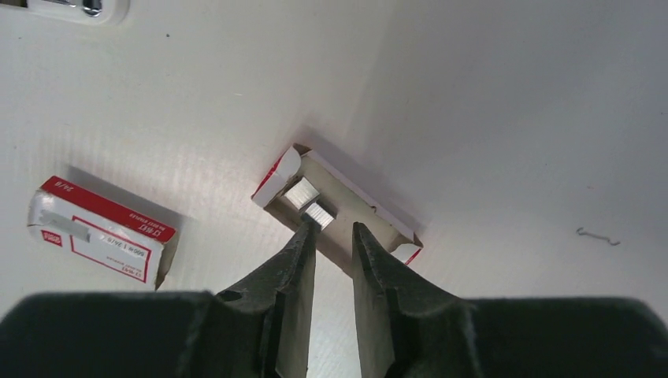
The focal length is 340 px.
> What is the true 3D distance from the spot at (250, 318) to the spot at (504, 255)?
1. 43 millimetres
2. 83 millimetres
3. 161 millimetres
3.
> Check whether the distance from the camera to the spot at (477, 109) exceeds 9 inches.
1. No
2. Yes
1.
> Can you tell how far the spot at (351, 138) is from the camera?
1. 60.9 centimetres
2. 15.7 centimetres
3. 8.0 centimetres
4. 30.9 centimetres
2.
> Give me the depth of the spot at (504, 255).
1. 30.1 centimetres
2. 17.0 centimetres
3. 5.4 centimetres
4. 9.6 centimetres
2.
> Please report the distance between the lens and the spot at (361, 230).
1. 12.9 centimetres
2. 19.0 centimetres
1.
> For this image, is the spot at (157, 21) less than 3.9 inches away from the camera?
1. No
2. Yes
1.
